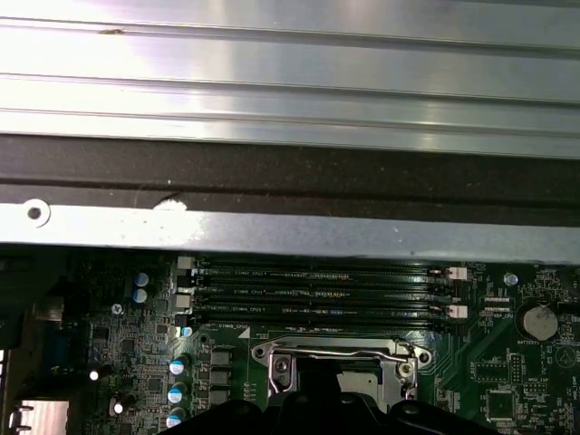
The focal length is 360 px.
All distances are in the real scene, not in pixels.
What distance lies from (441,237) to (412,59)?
0.735ft

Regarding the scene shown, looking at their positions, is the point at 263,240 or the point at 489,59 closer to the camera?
the point at 263,240

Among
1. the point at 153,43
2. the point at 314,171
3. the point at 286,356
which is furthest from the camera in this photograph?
the point at 153,43

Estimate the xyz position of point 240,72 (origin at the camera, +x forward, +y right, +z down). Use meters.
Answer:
(0.242, -0.034, -0.102)

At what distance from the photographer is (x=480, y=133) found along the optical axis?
243 millimetres

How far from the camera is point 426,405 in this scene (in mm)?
101

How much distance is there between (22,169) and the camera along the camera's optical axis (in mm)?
60

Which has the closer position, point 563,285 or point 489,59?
point 563,285

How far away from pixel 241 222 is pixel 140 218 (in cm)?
1.7

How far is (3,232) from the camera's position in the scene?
6.0 cm

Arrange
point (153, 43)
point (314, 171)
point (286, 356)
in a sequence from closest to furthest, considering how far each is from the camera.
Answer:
point (314, 171) < point (286, 356) < point (153, 43)

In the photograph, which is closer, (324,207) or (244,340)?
(324,207)

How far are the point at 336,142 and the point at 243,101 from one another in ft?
0.225

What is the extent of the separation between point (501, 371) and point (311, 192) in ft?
0.687

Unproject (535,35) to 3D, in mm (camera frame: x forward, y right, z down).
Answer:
(247, 171, -130)

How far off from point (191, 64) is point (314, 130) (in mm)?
94

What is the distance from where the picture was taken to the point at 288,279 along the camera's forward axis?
207 millimetres

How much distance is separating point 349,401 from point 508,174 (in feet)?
0.256

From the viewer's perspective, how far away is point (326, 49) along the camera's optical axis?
245 mm

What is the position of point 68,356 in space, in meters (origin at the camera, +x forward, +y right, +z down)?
(0.197, -0.123, 0.075)

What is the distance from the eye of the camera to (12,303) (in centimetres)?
13.9

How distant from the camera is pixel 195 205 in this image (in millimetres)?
61

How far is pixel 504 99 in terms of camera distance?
0.243 metres
